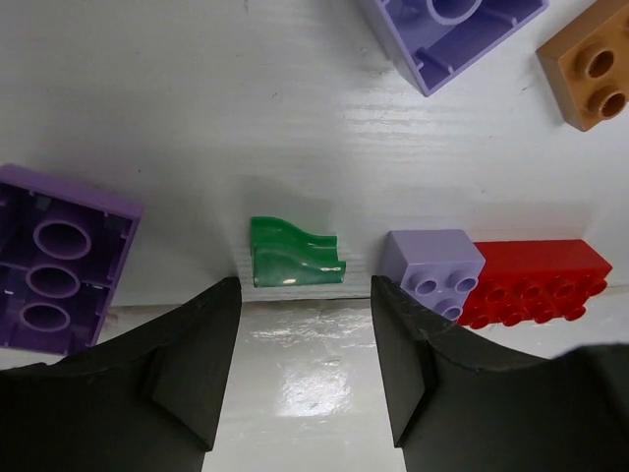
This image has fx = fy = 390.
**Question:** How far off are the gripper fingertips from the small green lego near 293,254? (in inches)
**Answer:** About 0.8 inches.

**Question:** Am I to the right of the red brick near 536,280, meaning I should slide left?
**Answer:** No.

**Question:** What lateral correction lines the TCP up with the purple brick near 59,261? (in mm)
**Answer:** Left: 64 millimeters.

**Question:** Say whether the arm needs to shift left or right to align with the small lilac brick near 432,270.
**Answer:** Right.

